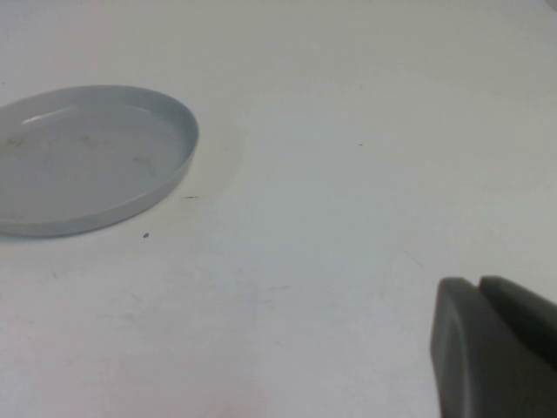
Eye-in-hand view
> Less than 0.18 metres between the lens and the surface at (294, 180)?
no
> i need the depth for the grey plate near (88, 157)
about 0.413 metres
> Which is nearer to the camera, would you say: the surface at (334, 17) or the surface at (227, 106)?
the surface at (227, 106)
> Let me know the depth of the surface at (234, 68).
about 0.549 metres
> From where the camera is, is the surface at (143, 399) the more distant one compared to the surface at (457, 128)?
no
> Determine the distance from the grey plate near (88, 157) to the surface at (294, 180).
about 0.162 metres
